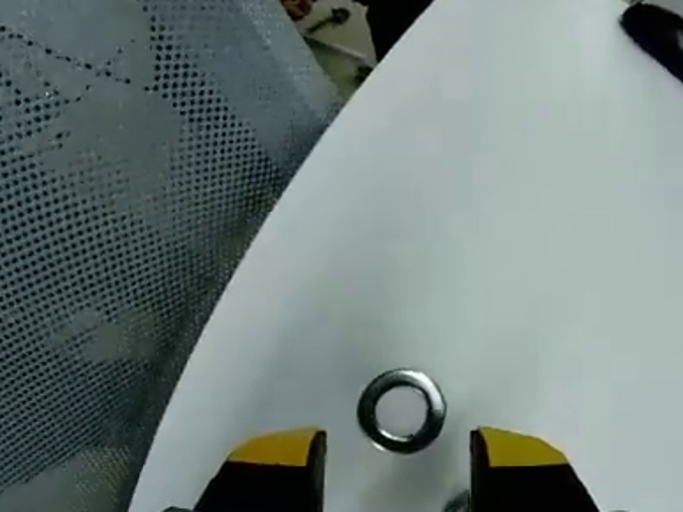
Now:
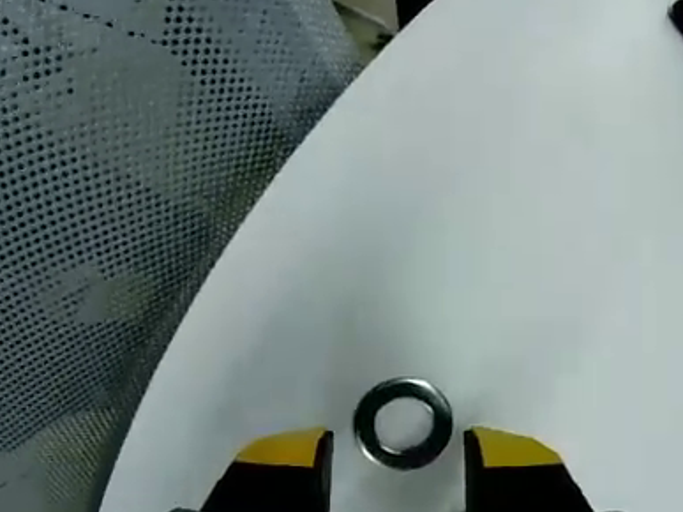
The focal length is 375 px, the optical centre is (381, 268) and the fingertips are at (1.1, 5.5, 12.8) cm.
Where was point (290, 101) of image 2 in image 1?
[279, 139]
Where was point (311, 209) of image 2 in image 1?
[307, 231]
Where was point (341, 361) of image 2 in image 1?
[344, 362]
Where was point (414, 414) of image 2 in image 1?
[410, 401]
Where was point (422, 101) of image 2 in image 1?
[400, 127]
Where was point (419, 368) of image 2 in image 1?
[412, 361]
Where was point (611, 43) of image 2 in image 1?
[569, 57]
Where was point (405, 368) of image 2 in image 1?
[399, 361]
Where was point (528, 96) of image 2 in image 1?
[494, 113]
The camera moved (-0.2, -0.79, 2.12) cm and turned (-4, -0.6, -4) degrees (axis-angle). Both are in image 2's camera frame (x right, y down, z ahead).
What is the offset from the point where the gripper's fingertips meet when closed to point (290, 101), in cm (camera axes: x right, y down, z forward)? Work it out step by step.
Same point in image 1: (279, 139)
Lens distortion: too large to triangulate
Estimated depth ~ 15.3 cm
Right of the camera ~ -4.1 cm
Down from the camera ~ -7.5 cm
From the fingertips = (right, down, depth) - fingertips = (-4.1, -7.5, 15.3) - (1.1, 5.5, 12.8) = (-5.2, -13.0, 2.5) cm
Between the fingers? no
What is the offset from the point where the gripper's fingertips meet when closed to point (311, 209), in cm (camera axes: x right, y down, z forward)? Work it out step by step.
Same point in image 1: (307, 231)
Lens distortion: too large to triangulate
Estimated depth ~ 14.3 cm
Right of the camera = (x - centre x) * depth / focal length = (311 - 381) * 14.3 / 375 = -2.7 cm
Down from the camera = (y - centre y) * depth / focal length = (209 - 268) * 14.3 / 375 = -2.2 cm
From the fingertips = (right, down, depth) - fingertips = (-2.7, -2.2, 14.3) - (1.1, 5.5, 12.8) = (-3.8, -7.7, 1.5) cm
Between the fingers? no
